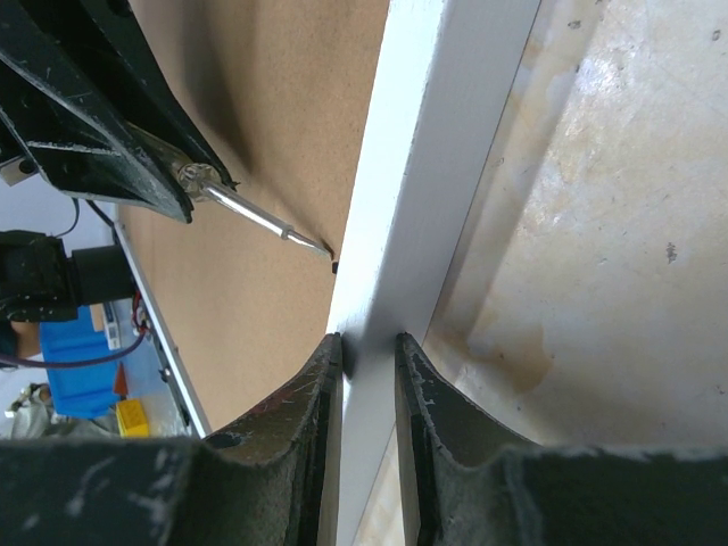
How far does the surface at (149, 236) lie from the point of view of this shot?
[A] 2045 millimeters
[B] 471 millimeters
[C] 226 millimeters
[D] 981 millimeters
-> B
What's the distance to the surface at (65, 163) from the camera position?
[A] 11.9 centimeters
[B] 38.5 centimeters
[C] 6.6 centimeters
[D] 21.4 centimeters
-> D
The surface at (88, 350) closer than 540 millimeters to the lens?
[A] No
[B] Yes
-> A
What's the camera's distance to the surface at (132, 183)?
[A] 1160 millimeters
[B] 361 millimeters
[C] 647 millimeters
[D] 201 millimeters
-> D
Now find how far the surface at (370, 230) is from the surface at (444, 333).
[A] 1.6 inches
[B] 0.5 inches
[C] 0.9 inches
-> A
